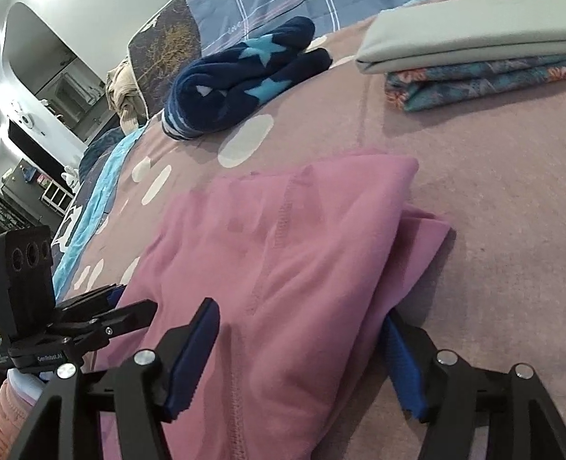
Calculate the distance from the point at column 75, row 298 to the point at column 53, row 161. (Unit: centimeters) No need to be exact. about 410 centimeters
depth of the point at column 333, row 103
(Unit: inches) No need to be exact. about 8 inches
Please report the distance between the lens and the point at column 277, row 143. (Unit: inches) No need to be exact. about 9 inches
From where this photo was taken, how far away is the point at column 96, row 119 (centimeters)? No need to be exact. about 300 centimeters
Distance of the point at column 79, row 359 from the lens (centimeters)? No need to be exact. about 13 centimeters
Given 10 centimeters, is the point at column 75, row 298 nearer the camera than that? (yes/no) no
